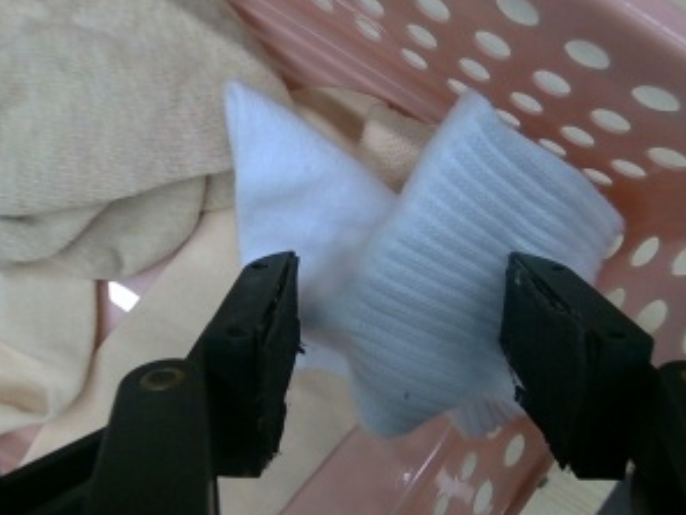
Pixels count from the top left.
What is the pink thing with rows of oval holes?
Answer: A plastic basket
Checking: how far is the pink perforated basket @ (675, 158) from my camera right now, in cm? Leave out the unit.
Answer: 10.3
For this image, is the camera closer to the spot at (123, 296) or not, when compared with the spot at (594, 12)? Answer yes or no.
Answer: No
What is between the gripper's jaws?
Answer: A light-coloured piece of ribbed fabric, possibly a sock, is between the jaws.
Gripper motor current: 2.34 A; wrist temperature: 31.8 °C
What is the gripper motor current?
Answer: The gripper motor current is 2.34 A.
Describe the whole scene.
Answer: Two black gripper jaws are on either side of a pale, ribbed piece of fabric. Beige and cream cloth items lie around it in a pink plastic basket with oval holes.
